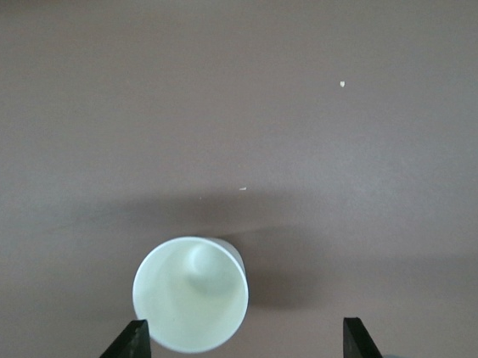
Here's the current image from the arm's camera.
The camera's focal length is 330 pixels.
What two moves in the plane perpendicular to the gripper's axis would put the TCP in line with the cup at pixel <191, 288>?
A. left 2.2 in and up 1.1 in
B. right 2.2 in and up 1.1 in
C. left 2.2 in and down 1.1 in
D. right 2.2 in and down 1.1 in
C. left 2.2 in and down 1.1 in
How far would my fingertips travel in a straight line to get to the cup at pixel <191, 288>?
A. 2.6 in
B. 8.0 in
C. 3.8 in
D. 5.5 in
D. 5.5 in
